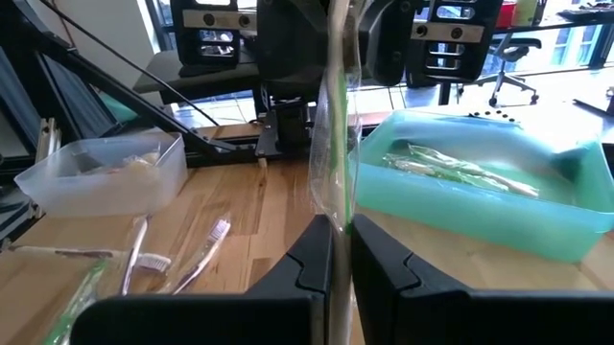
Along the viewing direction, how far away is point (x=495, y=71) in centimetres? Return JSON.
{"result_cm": 322.3}
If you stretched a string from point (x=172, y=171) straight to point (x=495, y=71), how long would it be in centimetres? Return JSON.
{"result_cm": 364.1}
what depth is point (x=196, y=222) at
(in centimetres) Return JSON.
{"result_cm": 39.4}
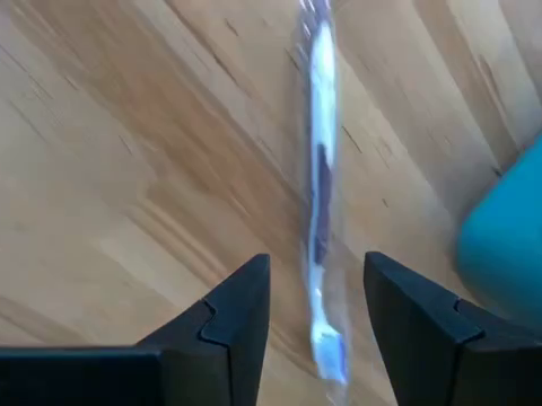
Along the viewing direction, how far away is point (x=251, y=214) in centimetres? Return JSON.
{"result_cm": 17.4}
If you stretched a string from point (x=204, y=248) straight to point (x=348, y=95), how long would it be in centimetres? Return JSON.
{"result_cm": 10.0}
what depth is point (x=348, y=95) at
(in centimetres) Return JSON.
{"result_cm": 17.6}
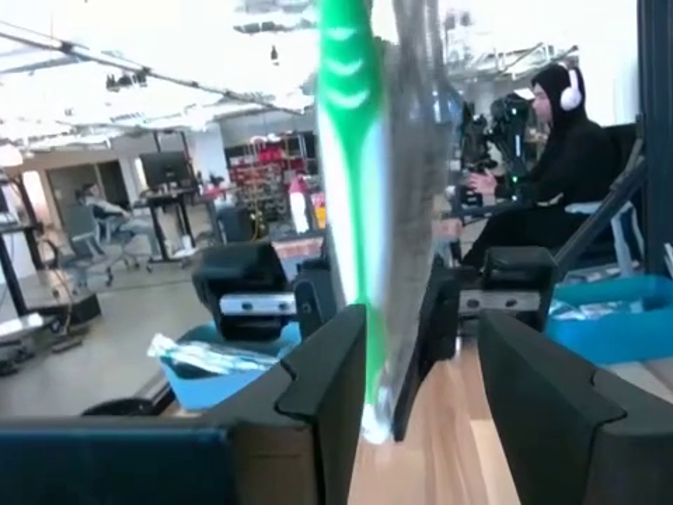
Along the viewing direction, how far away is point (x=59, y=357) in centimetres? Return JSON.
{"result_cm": 385.9}
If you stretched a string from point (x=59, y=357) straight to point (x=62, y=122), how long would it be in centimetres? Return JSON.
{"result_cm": 264.2}
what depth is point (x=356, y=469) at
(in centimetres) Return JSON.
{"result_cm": 44.8}
